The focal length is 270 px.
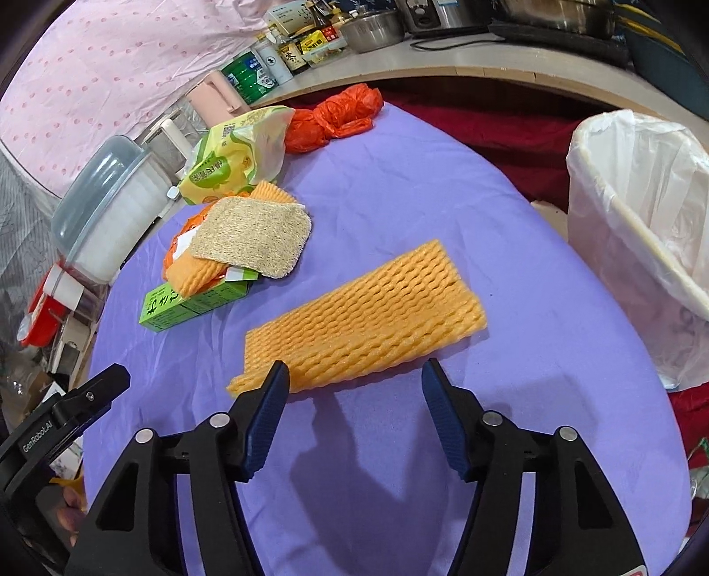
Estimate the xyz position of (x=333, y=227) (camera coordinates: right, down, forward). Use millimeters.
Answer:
(-19, -56, 214)

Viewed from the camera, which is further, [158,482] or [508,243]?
[508,243]

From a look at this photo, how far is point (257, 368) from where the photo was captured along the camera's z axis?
0.151 metres

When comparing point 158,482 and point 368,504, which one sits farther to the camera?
point 368,504

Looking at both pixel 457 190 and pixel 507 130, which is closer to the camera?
pixel 457 190

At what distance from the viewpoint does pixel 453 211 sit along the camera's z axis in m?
0.178

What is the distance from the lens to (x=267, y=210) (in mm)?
209

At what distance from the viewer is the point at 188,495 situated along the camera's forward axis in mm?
134

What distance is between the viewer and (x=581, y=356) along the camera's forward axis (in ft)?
0.332

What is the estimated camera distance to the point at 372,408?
13.1 centimetres

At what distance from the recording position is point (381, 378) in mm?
138

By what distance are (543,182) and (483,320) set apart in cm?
44.0

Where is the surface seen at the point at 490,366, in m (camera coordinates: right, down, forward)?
(0.065, 0.033, 0.120)

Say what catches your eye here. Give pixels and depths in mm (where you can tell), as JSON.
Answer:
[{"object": "crumpled plastic bag", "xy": [333, 118], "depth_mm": 285}, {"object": "table cloth", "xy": [399, 177], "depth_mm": 218}, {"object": "foam net sleeve", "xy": [364, 310]}, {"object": "lined bin", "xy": [638, 231]}, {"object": "snack bag", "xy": [231, 163], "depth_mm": 248}, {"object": "carton", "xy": [194, 301]}]

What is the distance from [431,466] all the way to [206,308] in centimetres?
21.6

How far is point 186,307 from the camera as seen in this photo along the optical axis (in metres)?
0.215

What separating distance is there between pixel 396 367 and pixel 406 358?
0.019 m

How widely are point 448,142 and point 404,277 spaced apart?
0.172 m
